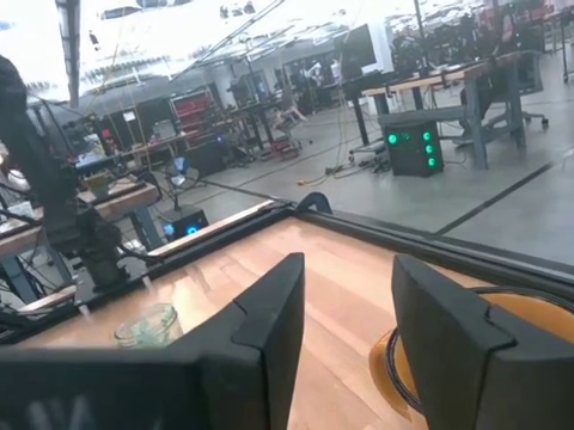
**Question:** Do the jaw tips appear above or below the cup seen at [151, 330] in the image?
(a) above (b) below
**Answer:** a

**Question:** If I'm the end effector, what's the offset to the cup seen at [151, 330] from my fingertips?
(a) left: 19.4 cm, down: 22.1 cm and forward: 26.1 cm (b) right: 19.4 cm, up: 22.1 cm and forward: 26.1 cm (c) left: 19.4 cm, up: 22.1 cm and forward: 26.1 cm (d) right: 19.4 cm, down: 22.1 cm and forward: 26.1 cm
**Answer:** a

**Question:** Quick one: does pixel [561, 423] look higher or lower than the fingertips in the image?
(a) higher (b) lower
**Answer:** b

